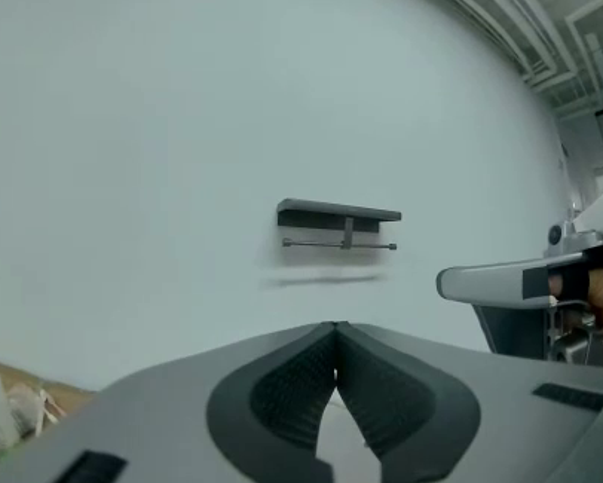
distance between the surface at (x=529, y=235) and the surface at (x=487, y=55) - 128.9 cm.
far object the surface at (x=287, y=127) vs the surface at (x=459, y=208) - The surface at (x=459, y=208).
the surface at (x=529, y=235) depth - 89.7 cm.
